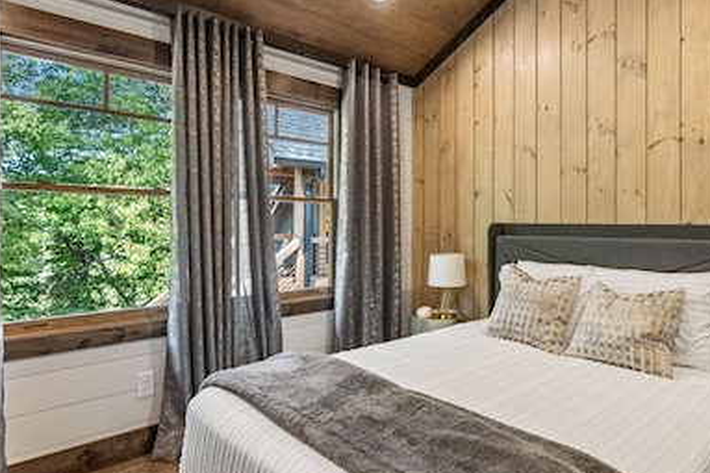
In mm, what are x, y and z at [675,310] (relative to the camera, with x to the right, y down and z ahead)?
(1409, 324, 2052)

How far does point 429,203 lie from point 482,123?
30.6 inches

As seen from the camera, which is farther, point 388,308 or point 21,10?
point 388,308

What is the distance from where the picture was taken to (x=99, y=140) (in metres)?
2.92

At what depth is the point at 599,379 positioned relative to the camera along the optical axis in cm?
191

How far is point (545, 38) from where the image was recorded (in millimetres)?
3156

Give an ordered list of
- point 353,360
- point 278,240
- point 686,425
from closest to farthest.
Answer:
point 686,425 → point 353,360 → point 278,240

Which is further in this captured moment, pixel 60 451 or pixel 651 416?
pixel 60 451

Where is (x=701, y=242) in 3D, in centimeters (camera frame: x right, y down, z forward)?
(177, 3, 237)

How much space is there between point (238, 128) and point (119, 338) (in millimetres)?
1296

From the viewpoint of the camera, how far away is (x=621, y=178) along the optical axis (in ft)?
9.07

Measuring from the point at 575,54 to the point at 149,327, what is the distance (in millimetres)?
2948

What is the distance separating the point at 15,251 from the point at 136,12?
4.43 ft

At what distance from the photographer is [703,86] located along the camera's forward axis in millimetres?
2430

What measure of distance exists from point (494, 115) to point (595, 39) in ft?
2.76

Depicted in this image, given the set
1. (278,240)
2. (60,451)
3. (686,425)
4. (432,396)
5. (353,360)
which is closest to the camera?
(686,425)

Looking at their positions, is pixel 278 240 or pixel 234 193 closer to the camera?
pixel 234 193

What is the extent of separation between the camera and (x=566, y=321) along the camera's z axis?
2414 mm

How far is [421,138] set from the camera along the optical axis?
4.09 m

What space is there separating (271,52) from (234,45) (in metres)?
0.35

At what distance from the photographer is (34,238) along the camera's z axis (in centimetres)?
277

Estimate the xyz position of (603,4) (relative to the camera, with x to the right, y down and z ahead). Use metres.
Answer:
(1.50, -1.40, 2.85)

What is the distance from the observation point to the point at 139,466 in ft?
9.17
